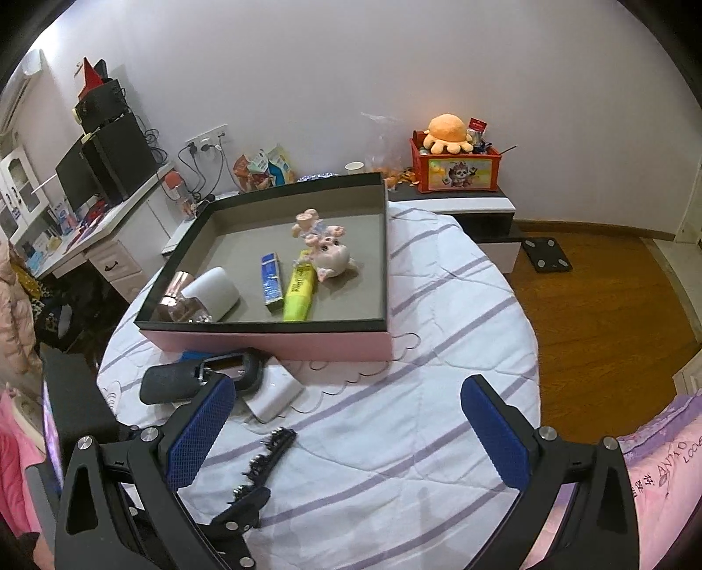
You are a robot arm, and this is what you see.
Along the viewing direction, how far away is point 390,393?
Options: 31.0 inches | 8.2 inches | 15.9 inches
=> 8.2 inches
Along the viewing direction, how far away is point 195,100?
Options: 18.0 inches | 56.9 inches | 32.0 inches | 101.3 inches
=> 32.0 inches
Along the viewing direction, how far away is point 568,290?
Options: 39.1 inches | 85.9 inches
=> 39.1 inches
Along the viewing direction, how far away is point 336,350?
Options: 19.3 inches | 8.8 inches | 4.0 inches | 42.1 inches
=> 8.8 inches
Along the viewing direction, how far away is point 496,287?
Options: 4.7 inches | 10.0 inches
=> 10.0 inches
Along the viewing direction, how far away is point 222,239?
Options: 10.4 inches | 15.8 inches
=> 15.8 inches
